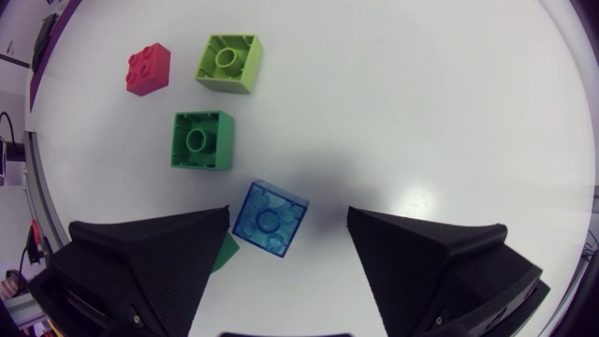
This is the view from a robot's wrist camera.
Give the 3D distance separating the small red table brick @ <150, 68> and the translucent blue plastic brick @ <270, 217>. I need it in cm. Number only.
13.2
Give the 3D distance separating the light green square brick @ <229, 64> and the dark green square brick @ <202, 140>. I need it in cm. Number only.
4.8
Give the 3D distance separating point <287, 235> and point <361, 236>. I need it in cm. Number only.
3.7
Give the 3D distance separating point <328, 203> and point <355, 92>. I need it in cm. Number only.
6.8
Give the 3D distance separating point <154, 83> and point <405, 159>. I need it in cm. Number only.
18.0
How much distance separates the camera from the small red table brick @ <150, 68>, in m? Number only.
0.119
